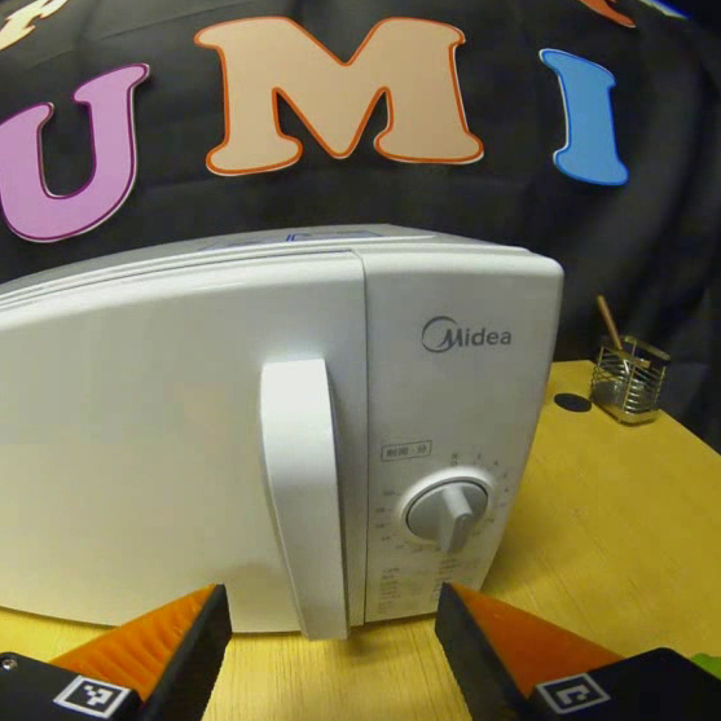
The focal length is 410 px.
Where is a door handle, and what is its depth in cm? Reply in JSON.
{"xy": [302, 497], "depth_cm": 12.0}
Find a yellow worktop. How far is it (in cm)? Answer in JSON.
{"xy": [640, 530], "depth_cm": 28.8}
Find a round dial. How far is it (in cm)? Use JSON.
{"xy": [448, 510], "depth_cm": 15.6}
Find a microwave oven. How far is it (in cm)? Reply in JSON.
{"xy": [146, 426], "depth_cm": 14.1}
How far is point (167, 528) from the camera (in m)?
0.170
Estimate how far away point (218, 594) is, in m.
0.138
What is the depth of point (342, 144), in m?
0.422
